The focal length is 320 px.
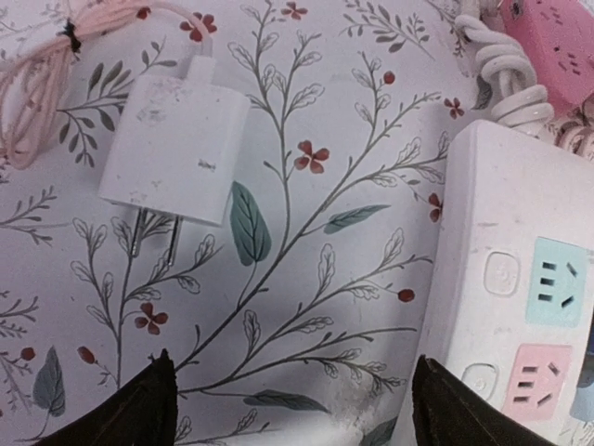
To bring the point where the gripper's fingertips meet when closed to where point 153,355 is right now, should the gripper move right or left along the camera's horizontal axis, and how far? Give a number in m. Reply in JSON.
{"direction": "left", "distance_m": 0.053}

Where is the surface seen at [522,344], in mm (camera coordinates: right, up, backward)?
(87, -48, -93)

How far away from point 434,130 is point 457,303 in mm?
81

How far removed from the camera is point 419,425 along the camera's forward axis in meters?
0.082

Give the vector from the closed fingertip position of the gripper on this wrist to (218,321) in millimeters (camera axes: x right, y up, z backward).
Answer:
(-28, 15, -15)

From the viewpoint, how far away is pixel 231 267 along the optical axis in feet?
0.368

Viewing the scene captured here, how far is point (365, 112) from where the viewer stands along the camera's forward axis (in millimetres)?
129

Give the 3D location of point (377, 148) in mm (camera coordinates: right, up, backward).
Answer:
(35, 30, -128)

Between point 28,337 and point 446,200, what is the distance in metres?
0.185

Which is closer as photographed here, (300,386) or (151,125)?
(151,125)

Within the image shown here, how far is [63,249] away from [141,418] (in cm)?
7.2

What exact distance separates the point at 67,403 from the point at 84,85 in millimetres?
135

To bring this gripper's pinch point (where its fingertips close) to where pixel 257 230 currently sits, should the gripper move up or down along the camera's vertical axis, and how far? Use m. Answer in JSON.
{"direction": "up", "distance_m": 0.047}

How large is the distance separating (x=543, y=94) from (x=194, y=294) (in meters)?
0.177

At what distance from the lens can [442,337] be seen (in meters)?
0.097

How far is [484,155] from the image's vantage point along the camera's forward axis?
0.103 meters

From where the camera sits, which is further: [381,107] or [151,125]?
[381,107]

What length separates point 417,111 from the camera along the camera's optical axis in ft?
0.442

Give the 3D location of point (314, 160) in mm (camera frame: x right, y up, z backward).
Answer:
(8, 23, -122)

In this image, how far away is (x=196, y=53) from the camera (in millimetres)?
118

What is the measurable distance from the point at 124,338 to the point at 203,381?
0.111 ft

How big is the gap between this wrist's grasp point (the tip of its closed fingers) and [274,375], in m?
0.020

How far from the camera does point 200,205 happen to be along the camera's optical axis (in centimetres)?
8.7

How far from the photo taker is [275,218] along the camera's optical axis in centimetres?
11.7
